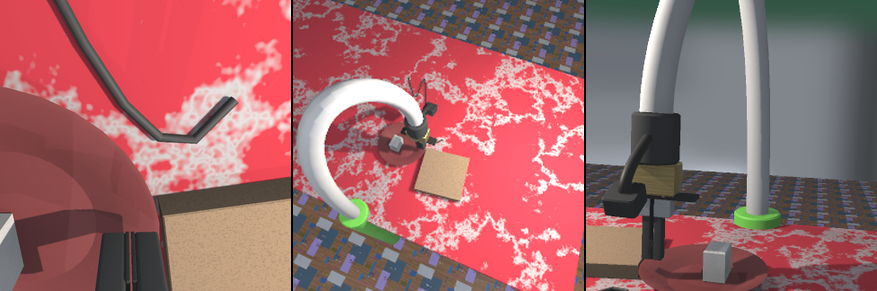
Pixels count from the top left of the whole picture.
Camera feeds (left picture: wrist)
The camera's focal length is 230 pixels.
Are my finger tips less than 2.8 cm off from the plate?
Nope.
